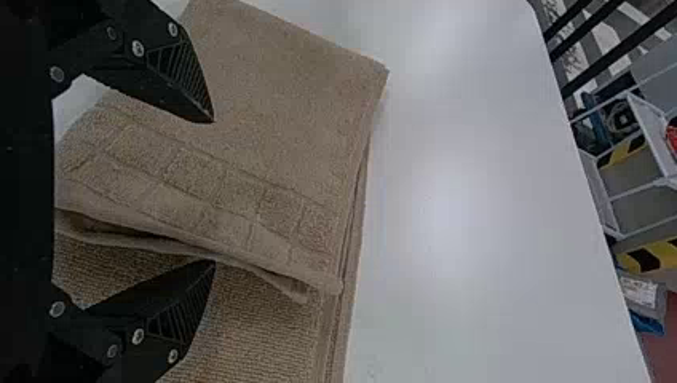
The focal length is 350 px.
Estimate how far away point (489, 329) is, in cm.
27.3
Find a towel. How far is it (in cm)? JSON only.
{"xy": [229, 190], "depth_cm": 23.0}
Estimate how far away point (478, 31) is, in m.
0.52
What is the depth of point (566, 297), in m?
0.33
